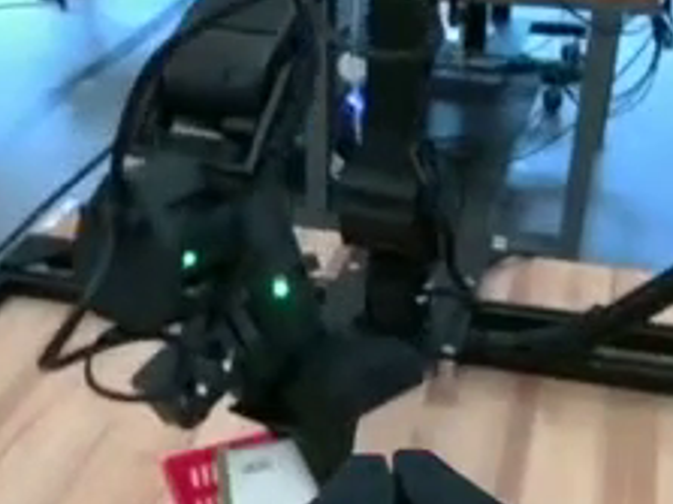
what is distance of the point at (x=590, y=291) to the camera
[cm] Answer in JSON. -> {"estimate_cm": 91.0}
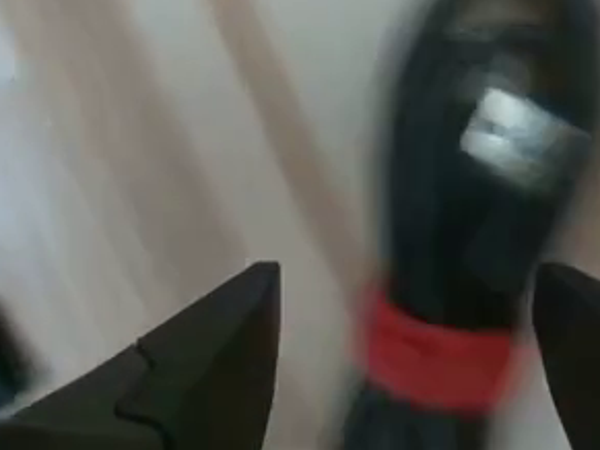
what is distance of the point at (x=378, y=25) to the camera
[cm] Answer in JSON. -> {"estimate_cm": 12.4}
